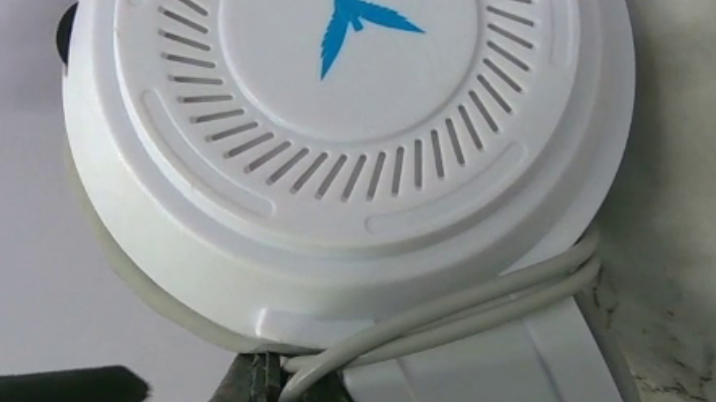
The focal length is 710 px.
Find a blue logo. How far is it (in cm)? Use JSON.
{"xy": [353, 10], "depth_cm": 11.1}
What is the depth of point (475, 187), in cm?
10.6
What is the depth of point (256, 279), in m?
0.109
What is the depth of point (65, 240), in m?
0.580
